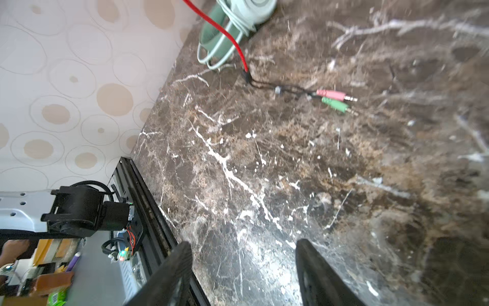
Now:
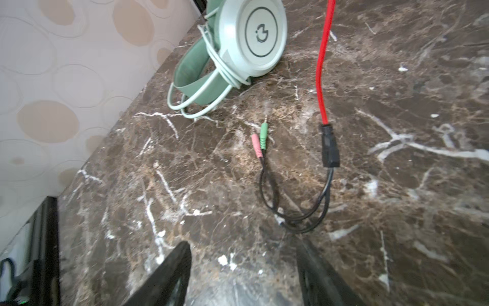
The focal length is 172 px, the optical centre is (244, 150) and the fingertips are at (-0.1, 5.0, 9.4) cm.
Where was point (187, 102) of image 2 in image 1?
[213, 52]
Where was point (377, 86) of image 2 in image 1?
[341, 2]
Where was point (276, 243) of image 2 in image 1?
[278, 114]
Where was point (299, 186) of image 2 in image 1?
[291, 81]
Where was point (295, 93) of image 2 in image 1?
[287, 26]
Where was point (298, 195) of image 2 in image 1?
[290, 85]
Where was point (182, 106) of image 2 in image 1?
[208, 58]
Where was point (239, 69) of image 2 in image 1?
[246, 18]
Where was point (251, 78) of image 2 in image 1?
[256, 25]
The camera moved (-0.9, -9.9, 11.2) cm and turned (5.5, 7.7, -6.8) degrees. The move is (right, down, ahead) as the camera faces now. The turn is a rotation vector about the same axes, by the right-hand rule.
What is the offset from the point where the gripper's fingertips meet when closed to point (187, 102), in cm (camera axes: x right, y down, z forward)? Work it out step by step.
Match in image 1: (213, 52)
Lens distortion: small, but non-square pixels can throw off triangulation
Estimated depth ≈ 24.7 cm
Right of the camera ≈ -8.2 cm
Down from the camera ≈ -6.4 cm
Offset = (right, down, depth) - fingertips = (-8.2, -6.4, 24.7) - (-0.1, 5.0, 9.4) = (-8.1, -11.4, 15.3) cm
If I closed now, would that point be between the fingertips? no
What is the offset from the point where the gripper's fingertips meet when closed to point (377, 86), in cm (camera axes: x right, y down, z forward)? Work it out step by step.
Match in image 1: (341, 2)
Lens distortion: small
Corrected for the turn = (341, 2) rotated by (-5.5, -7.7, 6.8) degrees = (321, 46)
Shift in x = 321 - 377 = -56 px
Pixels from centre = 321 - 244 = 77 px
Depth = (focal length · move right - pixels from centre · move ahead) / shift = (172 · (-0.9) - 77 · 11.2) / (-56) = (-154.8 - 862.4) / (-56) = -1017.2 / (-56) = 18.2 cm
Right of the camera ≈ 14.2 cm
Down from the camera ≈ -6.4 cm
Offset = (right, down, depth) - fingertips = (14.2, -6.4, 18.2) - (-0.1, 5.0, 9.4) = (14.3, -11.4, 8.8) cm
If I closed now, would that point be between the fingertips? no
